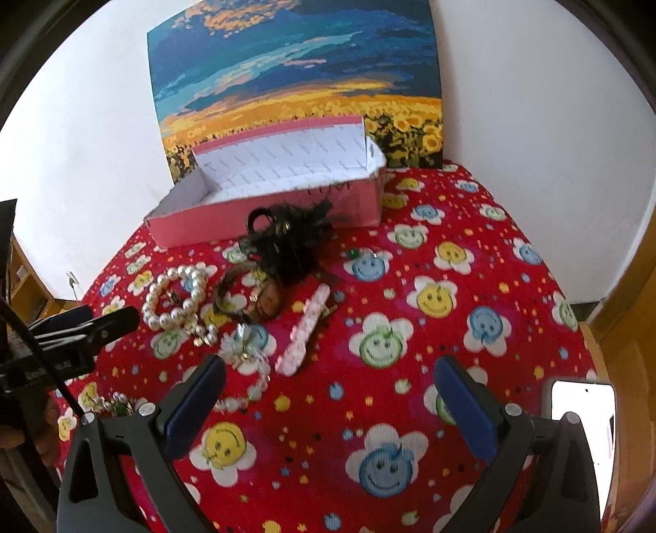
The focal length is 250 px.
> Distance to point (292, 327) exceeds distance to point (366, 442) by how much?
about 6.2 cm
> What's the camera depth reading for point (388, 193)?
about 28.7 cm
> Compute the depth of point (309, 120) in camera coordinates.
about 29.3 cm
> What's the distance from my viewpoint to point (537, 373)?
about 11.1 cm
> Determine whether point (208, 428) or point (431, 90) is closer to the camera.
point (208, 428)
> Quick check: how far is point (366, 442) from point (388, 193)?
about 26.7 cm
